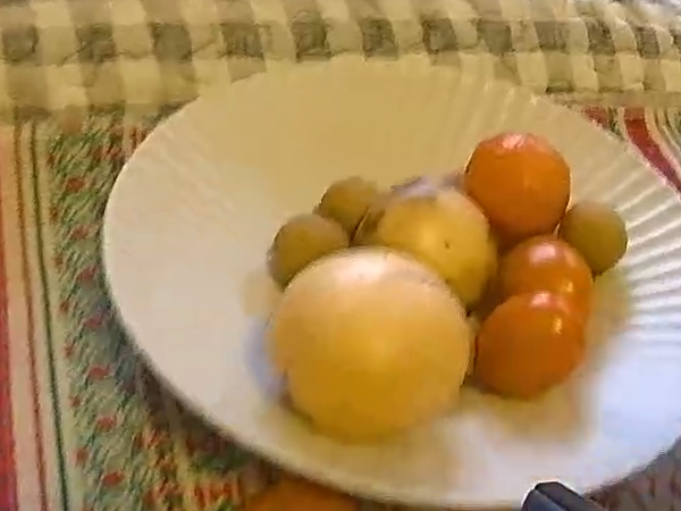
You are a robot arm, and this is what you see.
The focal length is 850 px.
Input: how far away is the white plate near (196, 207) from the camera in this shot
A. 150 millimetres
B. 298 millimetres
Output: B.
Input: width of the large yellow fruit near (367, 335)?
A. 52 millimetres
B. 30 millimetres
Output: A.
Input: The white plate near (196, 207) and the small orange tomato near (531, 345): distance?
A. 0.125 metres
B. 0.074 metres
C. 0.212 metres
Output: A.
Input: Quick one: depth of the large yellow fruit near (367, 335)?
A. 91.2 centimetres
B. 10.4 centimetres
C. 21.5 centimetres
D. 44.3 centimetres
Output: C.
